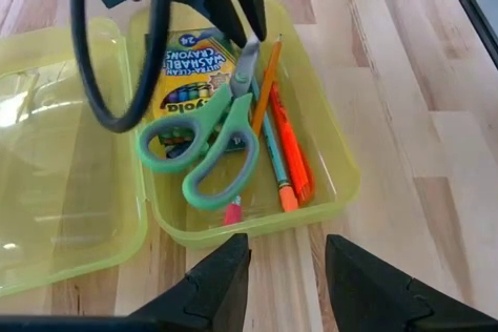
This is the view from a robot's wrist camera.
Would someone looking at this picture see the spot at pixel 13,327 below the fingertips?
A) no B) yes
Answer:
B) yes
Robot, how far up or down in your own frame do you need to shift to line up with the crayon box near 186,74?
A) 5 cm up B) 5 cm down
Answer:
A) 5 cm up
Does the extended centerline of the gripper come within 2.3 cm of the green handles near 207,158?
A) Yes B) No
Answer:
B) No
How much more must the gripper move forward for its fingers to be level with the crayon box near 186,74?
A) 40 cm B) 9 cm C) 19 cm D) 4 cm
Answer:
C) 19 cm
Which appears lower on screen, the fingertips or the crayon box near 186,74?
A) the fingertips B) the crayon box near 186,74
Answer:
A) the fingertips
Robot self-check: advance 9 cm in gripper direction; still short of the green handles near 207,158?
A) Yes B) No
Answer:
A) Yes
